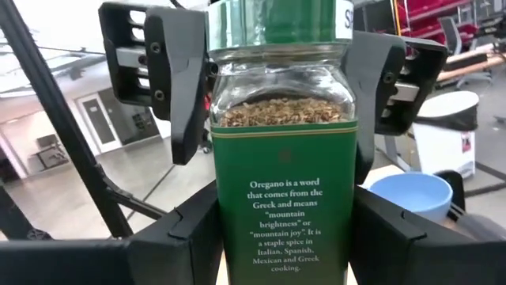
fingertip distance (the jar located at (x=285, y=174)):
36 mm
